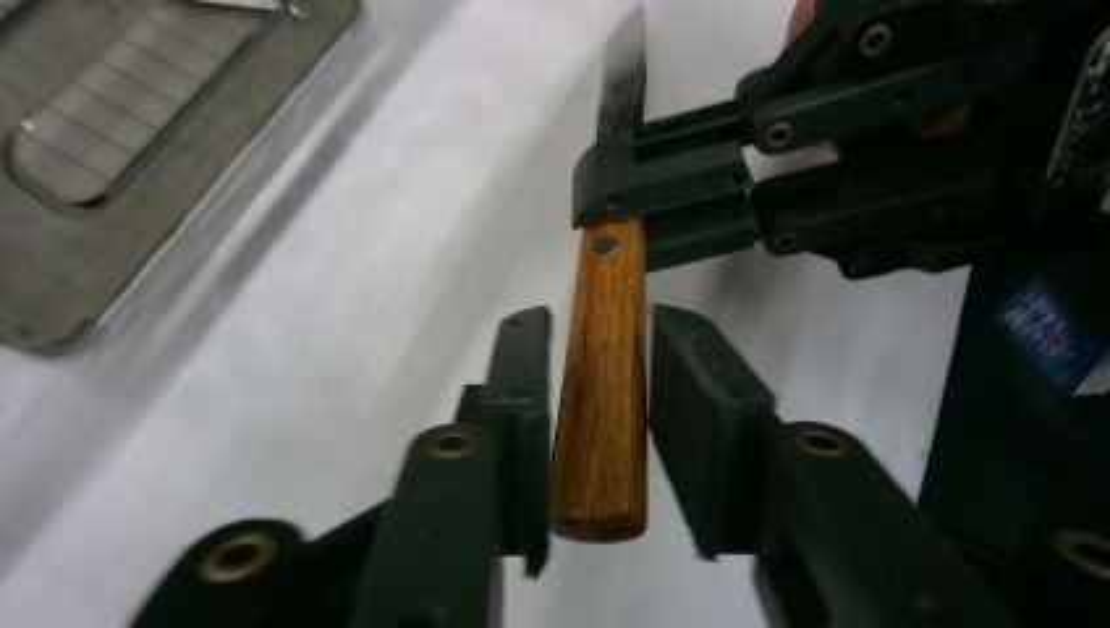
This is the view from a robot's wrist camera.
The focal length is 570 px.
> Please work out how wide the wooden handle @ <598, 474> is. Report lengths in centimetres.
1.3 cm or so.
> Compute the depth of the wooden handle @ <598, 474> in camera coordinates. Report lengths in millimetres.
The camera is 83 mm from the wooden handle @ <598, 474>.
